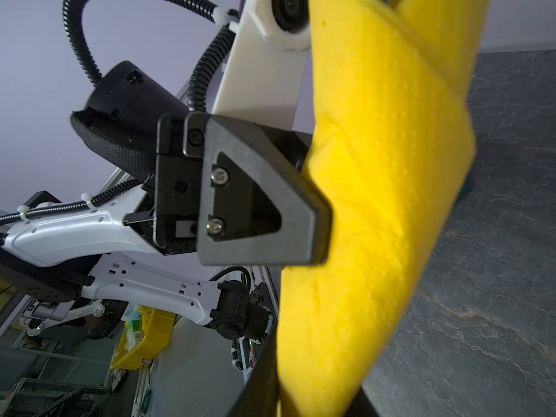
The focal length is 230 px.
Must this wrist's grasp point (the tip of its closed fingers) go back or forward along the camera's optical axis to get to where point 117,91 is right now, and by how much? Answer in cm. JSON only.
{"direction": "forward", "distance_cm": 7.0}

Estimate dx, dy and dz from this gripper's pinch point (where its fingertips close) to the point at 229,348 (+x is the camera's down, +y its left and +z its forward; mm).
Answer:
(264, 122, 490)

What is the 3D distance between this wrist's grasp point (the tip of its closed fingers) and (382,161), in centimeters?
7.5

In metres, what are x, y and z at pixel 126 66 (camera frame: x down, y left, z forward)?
(-0.091, 0.102, 0.169)

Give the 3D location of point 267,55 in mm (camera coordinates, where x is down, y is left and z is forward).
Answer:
(-71, 5, 114)

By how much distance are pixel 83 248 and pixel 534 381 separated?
49.8cm

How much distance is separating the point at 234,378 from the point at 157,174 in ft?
1.75

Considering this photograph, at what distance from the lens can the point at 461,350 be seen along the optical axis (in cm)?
27.5

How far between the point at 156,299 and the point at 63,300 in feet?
0.34

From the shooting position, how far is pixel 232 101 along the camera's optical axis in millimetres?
115

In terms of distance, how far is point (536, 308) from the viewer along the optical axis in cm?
24.3

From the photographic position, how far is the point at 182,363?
69.1 cm

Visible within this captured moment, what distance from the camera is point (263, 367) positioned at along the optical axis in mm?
73

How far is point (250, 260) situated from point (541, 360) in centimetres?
34.4

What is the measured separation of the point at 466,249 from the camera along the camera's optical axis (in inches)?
12.65

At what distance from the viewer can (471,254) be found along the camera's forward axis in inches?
12.38

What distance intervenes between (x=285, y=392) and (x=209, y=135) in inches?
3.75

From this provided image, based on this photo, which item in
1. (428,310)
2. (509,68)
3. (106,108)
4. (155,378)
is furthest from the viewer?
(155,378)

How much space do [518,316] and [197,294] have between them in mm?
449

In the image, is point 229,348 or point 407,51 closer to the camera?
point 407,51

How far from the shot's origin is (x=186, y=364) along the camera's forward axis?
67.6 centimetres

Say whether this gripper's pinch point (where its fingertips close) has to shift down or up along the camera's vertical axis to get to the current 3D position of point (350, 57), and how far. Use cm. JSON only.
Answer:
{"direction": "up", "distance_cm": 7.7}

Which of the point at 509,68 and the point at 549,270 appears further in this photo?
the point at 509,68

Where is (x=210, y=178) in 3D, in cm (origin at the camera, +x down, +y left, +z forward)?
(-1.3, 3.0, 11.0)

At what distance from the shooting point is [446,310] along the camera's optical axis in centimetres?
30.5

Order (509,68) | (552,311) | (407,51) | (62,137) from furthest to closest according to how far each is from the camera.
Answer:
1. (62,137)
2. (509,68)
3. (552,311)
4. (407,51)

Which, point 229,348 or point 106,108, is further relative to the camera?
point 229,348
